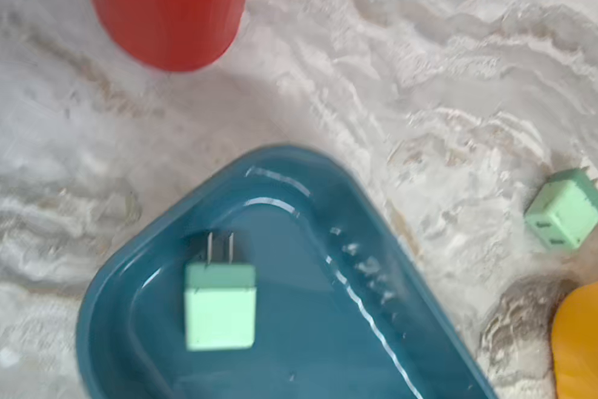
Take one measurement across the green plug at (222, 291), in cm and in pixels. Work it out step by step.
Physical size: about 4.0 cm
Edges: (184, 291), (255, 291)
Size in the image = 255 - 184 = 71 px
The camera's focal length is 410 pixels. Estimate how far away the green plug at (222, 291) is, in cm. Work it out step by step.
Depth = focal length * physical size / size in the image = 410 * 4.0 / 71 = 23.1 cm
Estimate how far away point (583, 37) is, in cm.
33.8
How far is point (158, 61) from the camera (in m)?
0.241
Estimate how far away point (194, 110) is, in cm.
25.8
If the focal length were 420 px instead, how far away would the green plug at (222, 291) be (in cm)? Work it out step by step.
Depth = focal length * physical size / size in the image = 420 * 4.0 / 71 = 23.7 cm
